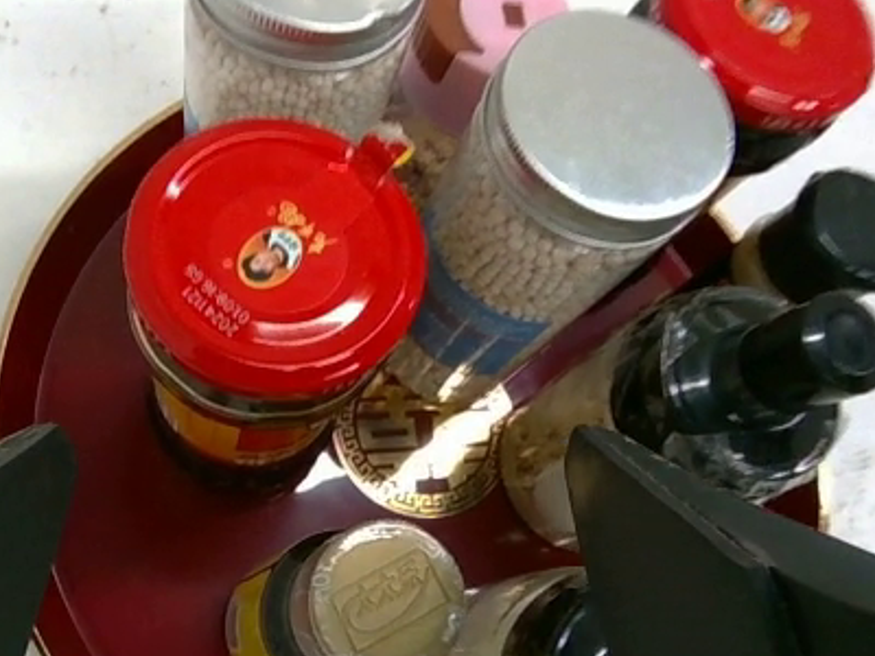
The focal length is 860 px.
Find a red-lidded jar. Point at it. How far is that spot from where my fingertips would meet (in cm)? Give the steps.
Where the fingertips would meet: at (315, 446), depth ≈ 14.9 cm
Red-lidded jar: at (274, 239), depth ≈ 18.5 cm
Ahead = object depth - fingertip depth = 18.5 - 14.9 = 3.6 cm
Right of the fingertips ≈ -1.0 cm
Down from the fingertips ≈ -4.1 cm
Straight-line distance = √(ahead² + right² + down²) = √(3.6² + (-1.0)² + (-4.1)²) = 5.5 cm
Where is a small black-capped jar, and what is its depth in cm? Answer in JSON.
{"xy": [847, 235], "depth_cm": 25.3}
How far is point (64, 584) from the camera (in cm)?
28.1
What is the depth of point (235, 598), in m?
0.268
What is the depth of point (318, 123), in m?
0.221
